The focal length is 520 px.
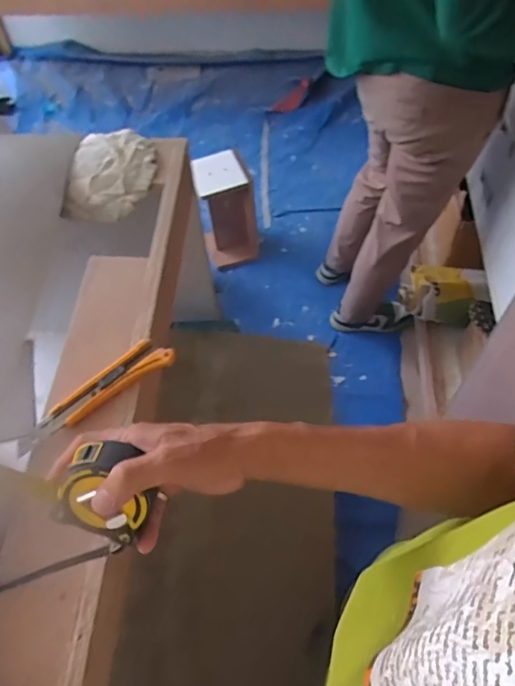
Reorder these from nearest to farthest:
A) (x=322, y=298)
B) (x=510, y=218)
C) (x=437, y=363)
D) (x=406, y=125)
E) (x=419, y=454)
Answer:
(x=419, y=454) → (x=406, y=125) → (x=510, y=218) → (x=437, y=363) → (x=322, y=298)

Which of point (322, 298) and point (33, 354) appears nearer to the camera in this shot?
point (33, 354)

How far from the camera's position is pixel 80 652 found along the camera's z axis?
1.355ft

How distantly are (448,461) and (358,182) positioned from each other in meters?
1.224

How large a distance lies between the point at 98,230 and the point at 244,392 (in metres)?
0.376

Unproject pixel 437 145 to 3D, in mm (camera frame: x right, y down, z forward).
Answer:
(352, -384, 1011)

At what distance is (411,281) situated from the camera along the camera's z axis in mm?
1622

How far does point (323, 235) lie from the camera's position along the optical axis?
2030mm

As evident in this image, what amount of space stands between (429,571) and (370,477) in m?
0.076

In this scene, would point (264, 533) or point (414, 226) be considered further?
point (414, 226)

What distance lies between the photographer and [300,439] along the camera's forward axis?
0.390 meters

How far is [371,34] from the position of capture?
941 mm

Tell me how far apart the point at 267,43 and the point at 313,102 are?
362 millimetres

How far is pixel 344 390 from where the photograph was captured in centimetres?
162.8

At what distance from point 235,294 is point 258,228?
310mm

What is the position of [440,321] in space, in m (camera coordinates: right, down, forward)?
(0.543, -0.063, 1.531)

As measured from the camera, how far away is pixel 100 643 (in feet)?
1.463

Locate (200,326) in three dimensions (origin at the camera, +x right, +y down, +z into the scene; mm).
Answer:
(-111, -31, 1009)

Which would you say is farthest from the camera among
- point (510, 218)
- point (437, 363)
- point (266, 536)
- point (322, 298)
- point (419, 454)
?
point (322, 298)

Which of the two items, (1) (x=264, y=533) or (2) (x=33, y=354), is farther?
(1) (x=264, y=533)

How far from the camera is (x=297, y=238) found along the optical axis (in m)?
2.016

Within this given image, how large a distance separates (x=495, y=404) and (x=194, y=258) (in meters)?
0.617

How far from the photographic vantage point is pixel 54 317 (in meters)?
0.688
